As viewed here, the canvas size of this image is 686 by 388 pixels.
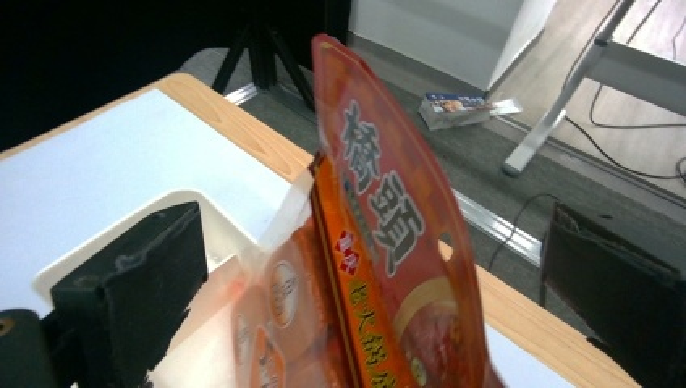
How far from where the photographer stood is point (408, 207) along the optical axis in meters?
0.12

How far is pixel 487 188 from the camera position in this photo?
4.250 ft

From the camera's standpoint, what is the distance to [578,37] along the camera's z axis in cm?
203.4

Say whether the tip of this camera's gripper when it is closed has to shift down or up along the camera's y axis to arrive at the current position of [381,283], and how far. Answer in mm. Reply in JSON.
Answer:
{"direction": "down", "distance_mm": 29}

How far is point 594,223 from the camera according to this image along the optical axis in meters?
0.07

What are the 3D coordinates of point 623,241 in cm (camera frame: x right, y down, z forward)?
(5.5, 0.9, 6.8)

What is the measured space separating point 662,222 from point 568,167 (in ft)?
1.15

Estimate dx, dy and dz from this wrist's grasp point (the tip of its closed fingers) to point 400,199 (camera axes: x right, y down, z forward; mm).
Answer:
(11, -4, 8)

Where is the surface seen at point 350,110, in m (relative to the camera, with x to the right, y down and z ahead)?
(0.003, -0.033, 0.142)

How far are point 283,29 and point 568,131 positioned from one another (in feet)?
4.21

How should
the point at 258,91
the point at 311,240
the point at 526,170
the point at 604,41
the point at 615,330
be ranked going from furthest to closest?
1. the point at 258,91
2. the point at 526,170
3. the point at 604,41
4. the point at 311,240
5. the point at 615,330

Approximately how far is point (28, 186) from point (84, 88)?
86.5cm

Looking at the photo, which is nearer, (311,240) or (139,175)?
(311,240)

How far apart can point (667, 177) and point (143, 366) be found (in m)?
1.88

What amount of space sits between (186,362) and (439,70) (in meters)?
1.63

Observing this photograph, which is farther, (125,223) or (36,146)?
(36,146)

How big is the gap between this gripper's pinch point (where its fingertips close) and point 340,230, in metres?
0.06

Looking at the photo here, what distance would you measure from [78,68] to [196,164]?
2.943 ft

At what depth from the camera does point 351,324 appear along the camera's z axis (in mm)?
145

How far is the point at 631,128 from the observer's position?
1.56 meters

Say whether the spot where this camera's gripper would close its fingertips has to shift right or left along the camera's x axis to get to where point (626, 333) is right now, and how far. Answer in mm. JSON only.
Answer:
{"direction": "right", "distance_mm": 45}

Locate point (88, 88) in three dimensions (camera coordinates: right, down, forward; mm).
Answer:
(-778, -323, 1068)

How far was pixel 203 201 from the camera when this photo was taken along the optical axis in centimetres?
28.4

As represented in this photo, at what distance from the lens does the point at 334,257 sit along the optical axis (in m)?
0.16

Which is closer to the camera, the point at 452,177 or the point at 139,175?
the point at 139,175

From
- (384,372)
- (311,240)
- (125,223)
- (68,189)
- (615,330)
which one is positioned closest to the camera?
(615,330)

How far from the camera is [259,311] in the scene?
0.22 metres
